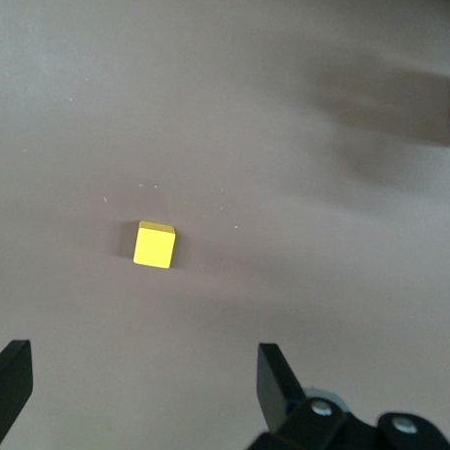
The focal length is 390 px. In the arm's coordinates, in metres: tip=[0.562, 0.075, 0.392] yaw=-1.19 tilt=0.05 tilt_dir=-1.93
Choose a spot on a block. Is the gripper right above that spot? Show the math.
Block: pixel (156, 238)
Spot straight below the gripper: (152, 212)
Gap right in the picture ≈ 0.005 m
Gap up in the picture ≈ -0.029 m
Picture right, in the arm's axes = (cos(yaw), sin(yaw)) = (cos(-1.19), sin(-1.19)) = (0.372, -0.928)
Picture up, in the arm's axes = (-sin(yaw), cos(yaw)) = (0.928, 0.372)
Move = gap right · picture right + gap up · picture up = 0.005 · (0.372, -0.928) + (-0.029) · (0.928, 0.372) = (-0.025, -0.015) m
New position = tip + move = (0.562, 0.075) + (-0.025, -0.015) = (0.537, 0.060) m
Length of the move = √((-0.025)² + (-0.015)²) = 0.029 m
Lined up (within 0.02 m)? 0.029 ≥ 0.02, so no
